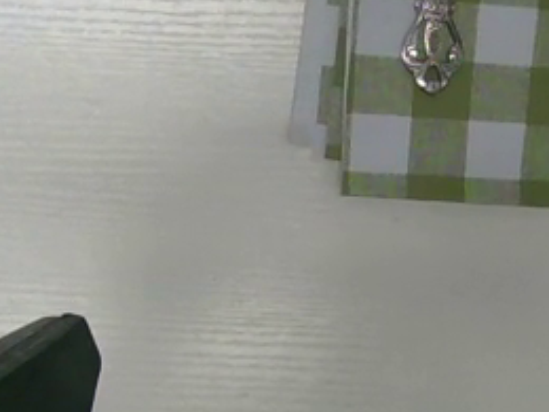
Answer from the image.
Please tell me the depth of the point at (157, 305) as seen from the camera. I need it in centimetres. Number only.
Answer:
34.9
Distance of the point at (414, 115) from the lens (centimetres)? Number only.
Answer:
34.3
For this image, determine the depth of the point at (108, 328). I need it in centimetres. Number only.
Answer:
34.9
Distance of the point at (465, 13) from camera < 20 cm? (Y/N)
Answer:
N
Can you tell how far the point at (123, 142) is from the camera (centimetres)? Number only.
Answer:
34.0
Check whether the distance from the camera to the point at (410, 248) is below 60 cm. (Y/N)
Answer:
Y
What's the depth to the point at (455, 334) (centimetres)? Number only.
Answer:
35.8
